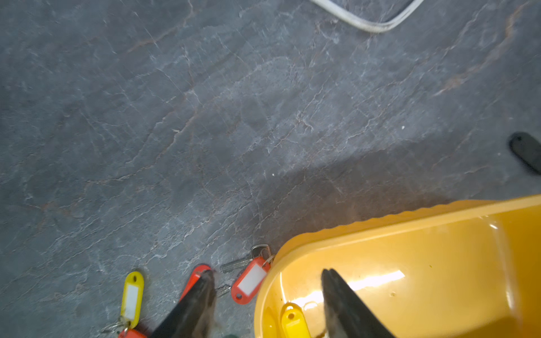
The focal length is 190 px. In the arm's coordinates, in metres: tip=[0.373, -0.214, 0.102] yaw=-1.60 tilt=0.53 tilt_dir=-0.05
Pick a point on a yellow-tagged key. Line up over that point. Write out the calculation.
Yellow-tagged key: at (130, 310)
Spot straight below the gripper: (267, 230)
Offset right in the image ≈ -0.133 m
Offset up in the image ≈ -0.069 m
Image right, in the arm's axes = (cos(yaw), sin(yaw)) = (cos(-1.60), sin(-1.60)) = (-0.029, -1.000)
Image up, in the arm's axes = (-sin(yaw), cos(yaw)) = (1.000, -0.029)
Move = offset right * image right + offset up * image up = -0.133 * (-0.029, -1.000) + (-0.069) * (1.000, -0.029) = (-0.065, 0.135) m
Target = tip + move = (0.373, -0.214) + (-0.065, 0.135) = (0.308, -0.079) m
Length of the move = sqrt((-0.065)^2 + 0.135^2) = 0.150 m
Lined up already (within 0.02 m)? 0.150 >= 0.02, so no
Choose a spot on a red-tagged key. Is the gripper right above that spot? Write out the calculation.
Red-tagged key: at (245, 289)
Spot straight below the gripper: (267, 230)
Offset right in the image ≈ -0.022 m
Offset up in the image ≈ -0.053 m
Image right, in the arm's axes = (cos(yaw), sin(yaw)) = (cos(-1.60), sin(-1.60)) = (-0.029, -1.000)
Image up, in the arm's axes = (-sin(yaw), cos(yaw)) = (1.000, -0.029)
Move = offset right * image right + offset up * image up = -0.022 * (-0.029, -1.000) + (-0.053) * (1.000, -0.029) = (-0.052, 0.024) m
Target = tip + move = (0.373, -0.214) + (-0.052, 0.024) = (0.321, -0.190) m
Length of the move = sqrt((-0.052)^2 + 0.024^2) = 0.057 m
Lined up (within 0.02 m)? 0.057 >= 0.02, so no
